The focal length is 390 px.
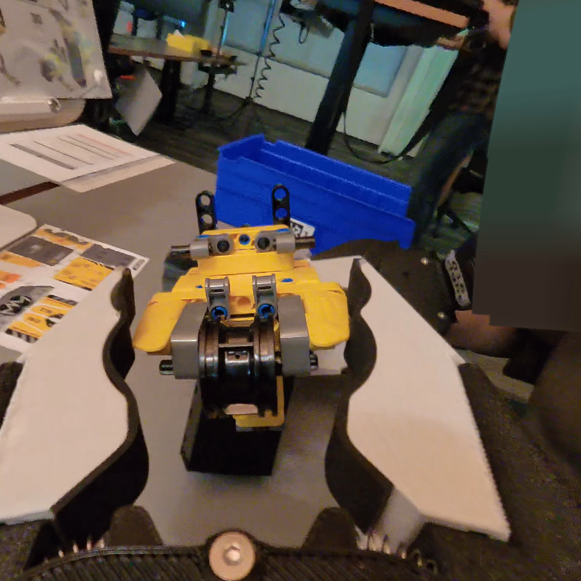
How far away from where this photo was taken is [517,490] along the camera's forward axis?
69 millimetres

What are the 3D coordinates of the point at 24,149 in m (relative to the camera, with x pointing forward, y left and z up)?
(0.572, 0.424, 0.221)

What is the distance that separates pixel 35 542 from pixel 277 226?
139 mm

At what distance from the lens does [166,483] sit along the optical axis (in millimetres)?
229

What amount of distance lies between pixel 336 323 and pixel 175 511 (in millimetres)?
174

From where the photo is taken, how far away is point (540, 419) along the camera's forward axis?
0.351m

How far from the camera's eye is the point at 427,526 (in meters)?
0.062

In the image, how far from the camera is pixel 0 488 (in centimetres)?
5.6

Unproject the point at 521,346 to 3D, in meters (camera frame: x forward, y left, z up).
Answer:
(0.475, -0.251, -0.065)

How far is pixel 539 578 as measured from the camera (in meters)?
0.057

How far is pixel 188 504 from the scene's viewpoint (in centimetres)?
22.3

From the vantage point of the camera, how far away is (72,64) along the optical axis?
35.8 cm

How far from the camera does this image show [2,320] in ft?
0.930

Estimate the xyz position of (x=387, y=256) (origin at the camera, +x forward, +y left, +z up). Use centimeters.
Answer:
(31.4, -7.0, 2.5)

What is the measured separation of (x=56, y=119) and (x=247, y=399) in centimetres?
36.7
